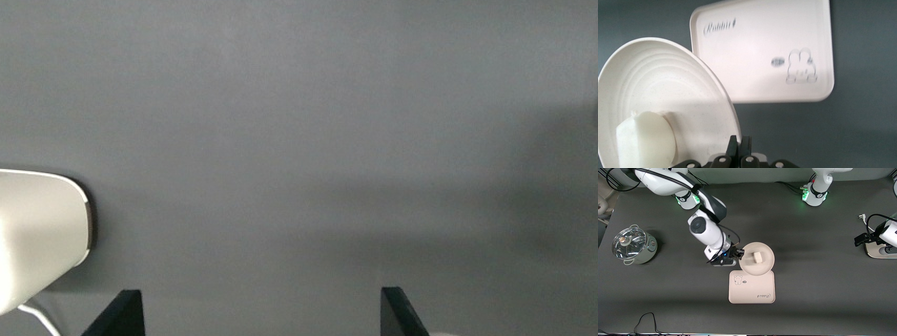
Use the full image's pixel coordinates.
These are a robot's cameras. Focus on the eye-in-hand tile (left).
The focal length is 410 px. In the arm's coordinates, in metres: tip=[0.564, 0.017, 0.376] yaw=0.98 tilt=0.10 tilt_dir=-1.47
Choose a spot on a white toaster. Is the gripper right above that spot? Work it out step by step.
White toaster: at (13, 241)
Going straight down, the gripper lands at: (303, 164)
Gap right in the image ≈ -0.301 m
Gap up in the image ≈ -0.055 m
Image right, in the arm's axes = (cos(yaw), sin(yaw)) = (cos(0.98), sin(0.98)) = (0.557, 0.830)
Image up, in the arm's axes = (-sin(yaw), cos(yaw)) = (-0.830, 0.557)
Move = gap right × image right + gap up × image up = -0.301 × (0.557, 0.830) + (-0.055) × (-0.830, 0.557) = (-0.122, -0.280) m
Target = tip + move = (0.564, 0.017) + (-0.122, -0.280) = (0.442, -0.263) m
Length of the move = √((-0.122)² + (-0.280)²) = 0.305 m
Lined up (within 0.02 m)? 0.305 ≥ 0.02, so no
